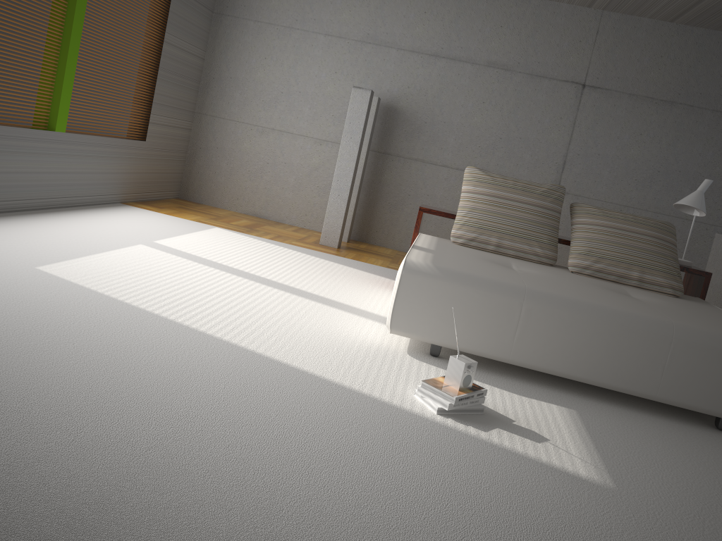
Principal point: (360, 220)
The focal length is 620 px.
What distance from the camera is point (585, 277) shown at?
4361mm

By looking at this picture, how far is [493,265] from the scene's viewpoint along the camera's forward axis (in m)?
3.94

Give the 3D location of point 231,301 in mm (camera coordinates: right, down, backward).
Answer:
(-772, 485, -3718)

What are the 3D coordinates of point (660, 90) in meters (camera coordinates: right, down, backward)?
(3.30, -1.44, -6.87)

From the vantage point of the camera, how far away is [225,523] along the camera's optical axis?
5.38 feet

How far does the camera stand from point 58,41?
509 centimetres

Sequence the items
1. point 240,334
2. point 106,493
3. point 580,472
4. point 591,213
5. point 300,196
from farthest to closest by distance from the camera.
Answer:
point 300,196 → point 591,213 → point 240,334 → point 580,472 → point 106,493

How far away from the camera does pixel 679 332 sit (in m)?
3.23

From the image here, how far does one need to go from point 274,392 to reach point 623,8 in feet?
19.8

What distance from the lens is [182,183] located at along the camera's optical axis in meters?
7.77

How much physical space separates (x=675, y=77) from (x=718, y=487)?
5409 mm

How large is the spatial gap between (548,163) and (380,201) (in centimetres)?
198

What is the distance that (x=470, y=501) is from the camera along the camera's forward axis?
2021 mm

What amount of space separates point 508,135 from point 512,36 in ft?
3.64

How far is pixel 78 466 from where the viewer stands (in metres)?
1.75

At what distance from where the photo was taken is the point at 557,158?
23.2 ft

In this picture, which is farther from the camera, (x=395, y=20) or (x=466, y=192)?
(x=395, y=20)

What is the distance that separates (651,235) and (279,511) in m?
3.70

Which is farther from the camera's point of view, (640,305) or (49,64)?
(49,64)

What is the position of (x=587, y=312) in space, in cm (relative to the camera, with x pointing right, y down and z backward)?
(119, 48, -329)

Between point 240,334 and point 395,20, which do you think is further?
point 395,20

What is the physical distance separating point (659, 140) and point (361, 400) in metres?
5.63

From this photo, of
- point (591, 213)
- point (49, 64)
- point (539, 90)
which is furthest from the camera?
point (539, 90)
